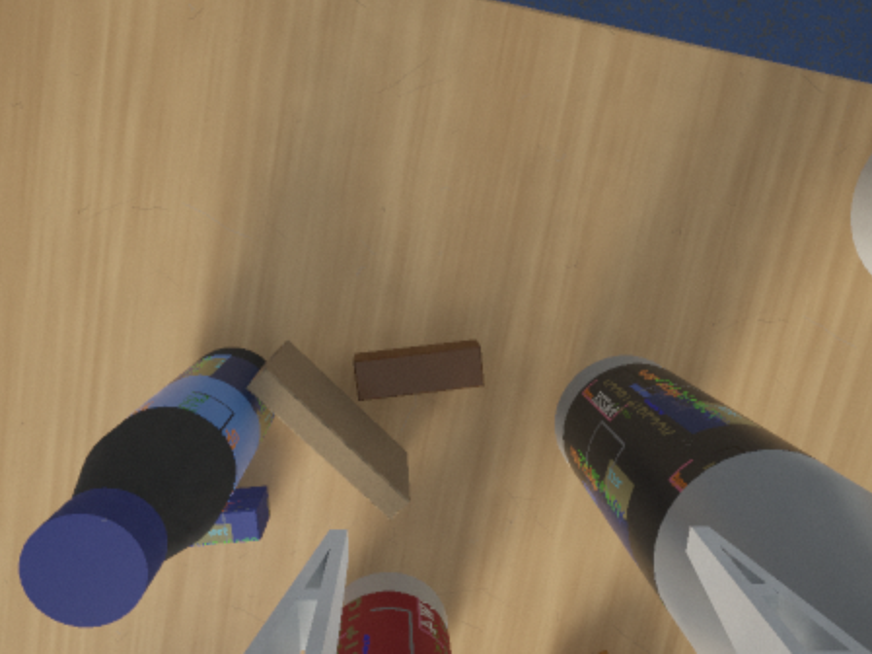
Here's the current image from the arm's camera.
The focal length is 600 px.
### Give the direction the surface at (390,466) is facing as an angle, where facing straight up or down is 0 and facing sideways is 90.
90 deg

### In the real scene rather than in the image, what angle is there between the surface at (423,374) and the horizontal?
0 deg

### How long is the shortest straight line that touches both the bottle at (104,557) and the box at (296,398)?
0.3 centimeters

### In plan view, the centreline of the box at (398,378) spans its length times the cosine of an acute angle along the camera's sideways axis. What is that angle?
6 deg

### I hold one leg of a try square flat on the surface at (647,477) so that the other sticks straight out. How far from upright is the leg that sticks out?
90 deg

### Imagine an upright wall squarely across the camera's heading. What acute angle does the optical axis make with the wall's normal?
78 deg

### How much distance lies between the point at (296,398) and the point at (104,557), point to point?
9.4 centimeters

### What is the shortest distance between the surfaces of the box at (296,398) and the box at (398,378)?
0.5 centimeters

